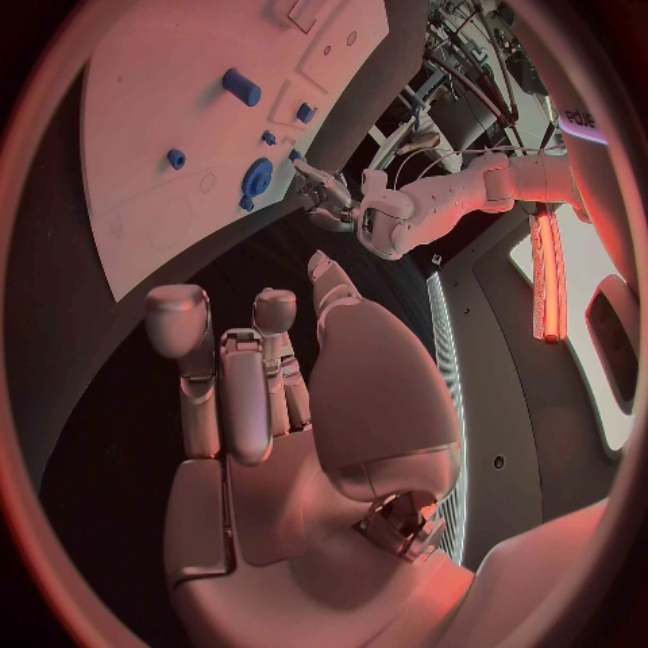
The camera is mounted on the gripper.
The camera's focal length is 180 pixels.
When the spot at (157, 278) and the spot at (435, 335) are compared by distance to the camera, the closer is the spot at (157, 278).
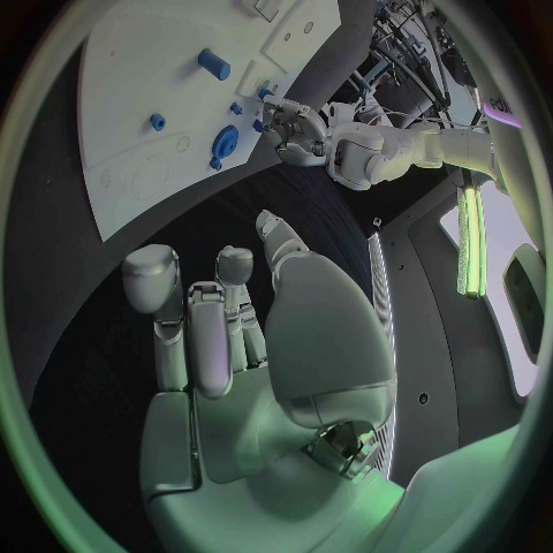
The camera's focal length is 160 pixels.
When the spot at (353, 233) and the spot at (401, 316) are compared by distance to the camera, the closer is the spot at (401, 316).
